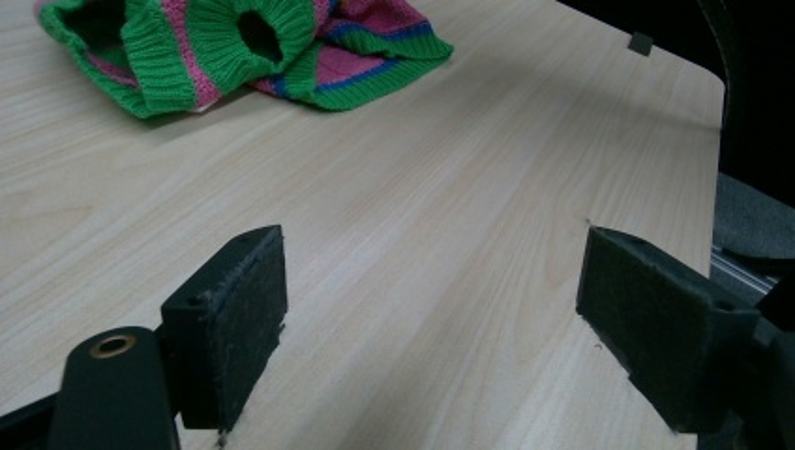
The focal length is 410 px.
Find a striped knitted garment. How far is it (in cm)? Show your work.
Location: (327, 53)
Opposite edges: (74, 59), (447, 59)
Apparent size = 447 - 74 = 373 px
Real size ≈ 21.3 cm
Depth = focal length * real size / apparent size = 410 * 21.3 / 373 = 23.4 cm
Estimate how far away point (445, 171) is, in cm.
21.6
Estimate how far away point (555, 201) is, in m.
0.22
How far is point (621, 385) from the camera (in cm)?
15.7
